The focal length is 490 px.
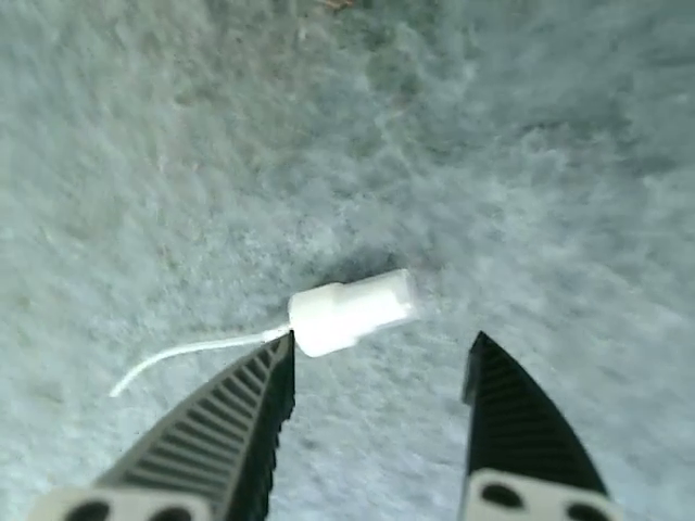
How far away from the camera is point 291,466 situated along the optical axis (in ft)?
0.74

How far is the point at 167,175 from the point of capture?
17.8cm

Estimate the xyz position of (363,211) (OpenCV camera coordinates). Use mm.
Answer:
(5, -19, 167)

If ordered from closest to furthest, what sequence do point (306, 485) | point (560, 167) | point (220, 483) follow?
point (220, 483) → point (560, 167) → point (306, 485)

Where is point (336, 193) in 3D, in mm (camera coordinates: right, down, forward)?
(-4, -25, 166)

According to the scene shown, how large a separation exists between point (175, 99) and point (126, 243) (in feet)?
0.20

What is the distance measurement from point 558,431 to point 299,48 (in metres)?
0.13

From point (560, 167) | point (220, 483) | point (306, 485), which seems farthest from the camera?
point (306, 485)

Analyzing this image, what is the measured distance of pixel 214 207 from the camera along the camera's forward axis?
7.05 inches

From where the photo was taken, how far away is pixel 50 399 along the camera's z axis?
0.24 m

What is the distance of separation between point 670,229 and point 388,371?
0.11m

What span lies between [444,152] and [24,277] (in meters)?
0.19

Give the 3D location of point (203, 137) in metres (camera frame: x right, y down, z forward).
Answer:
(-0.049, -0.044, 0.169)

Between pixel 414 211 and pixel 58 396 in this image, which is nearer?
pixel 414 211

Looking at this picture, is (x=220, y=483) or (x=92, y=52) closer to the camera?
(x=220, y=483)

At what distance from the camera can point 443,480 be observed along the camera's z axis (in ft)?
0.68

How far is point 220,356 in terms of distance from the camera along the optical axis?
0.684ft

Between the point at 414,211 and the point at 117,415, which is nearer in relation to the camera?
the point at 414,211

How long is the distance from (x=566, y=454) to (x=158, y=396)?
0.632ft

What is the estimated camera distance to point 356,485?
22.1 cm

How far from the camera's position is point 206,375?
21.4cm

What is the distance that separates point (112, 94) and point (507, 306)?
0.505 feet

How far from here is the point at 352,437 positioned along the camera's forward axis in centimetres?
21.0
